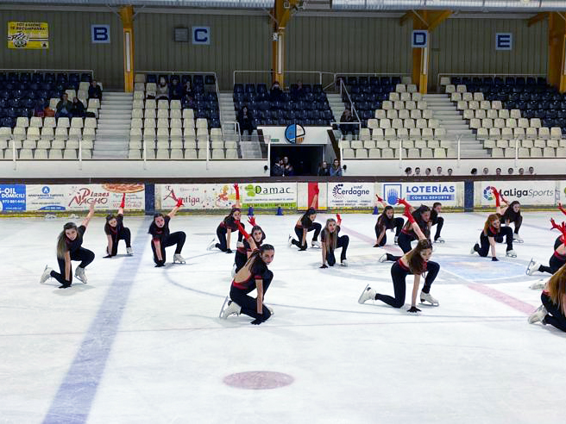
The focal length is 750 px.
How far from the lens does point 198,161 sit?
1138 inches

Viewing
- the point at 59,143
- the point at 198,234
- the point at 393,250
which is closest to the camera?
the point at 393,250

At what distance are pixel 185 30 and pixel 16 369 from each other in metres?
32.9

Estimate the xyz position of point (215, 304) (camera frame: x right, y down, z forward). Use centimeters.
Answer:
(-102, 140, 1141)

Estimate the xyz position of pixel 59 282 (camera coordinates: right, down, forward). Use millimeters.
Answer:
(-3861, 1214, 13158)

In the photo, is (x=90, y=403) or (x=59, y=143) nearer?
(x=90, y=403)

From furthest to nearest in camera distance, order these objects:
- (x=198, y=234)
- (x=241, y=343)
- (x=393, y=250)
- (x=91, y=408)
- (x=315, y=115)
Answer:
(x=315, y=115), (x=198, y=234), (x=393, y=250), (x=241, y=343), (x=91, y=408)

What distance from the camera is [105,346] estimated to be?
29.2 feet

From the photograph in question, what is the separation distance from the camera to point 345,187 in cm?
2824

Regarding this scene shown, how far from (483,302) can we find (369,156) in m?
19.4

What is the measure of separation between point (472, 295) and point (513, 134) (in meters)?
23.7

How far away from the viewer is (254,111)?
113 ft

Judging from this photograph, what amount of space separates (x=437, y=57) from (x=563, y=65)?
6.57 metres

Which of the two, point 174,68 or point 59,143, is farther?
point 174,68

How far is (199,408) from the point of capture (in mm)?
6627

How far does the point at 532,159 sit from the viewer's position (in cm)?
3084

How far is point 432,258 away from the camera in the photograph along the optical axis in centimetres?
1632

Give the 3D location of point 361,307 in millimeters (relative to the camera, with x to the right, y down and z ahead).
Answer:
(1170, 1412, 11119)

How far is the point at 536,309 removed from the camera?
425 inches

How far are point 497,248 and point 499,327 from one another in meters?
8.50

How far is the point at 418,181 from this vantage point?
2856 centimetres

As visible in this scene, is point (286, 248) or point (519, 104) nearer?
point (286, 248)

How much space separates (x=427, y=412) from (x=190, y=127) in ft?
88.6
